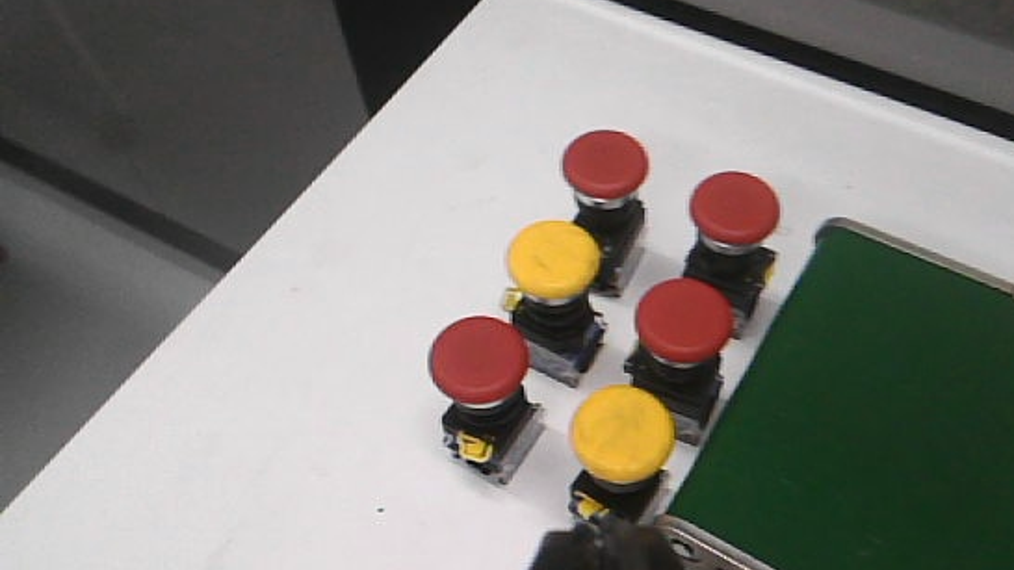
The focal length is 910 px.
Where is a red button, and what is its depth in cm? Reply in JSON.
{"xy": [476, 355], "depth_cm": 34.2}
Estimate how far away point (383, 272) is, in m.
0.455
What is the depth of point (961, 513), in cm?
31.6
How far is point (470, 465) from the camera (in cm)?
39.0
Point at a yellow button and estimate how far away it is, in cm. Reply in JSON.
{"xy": [621, 431], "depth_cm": 32.6}
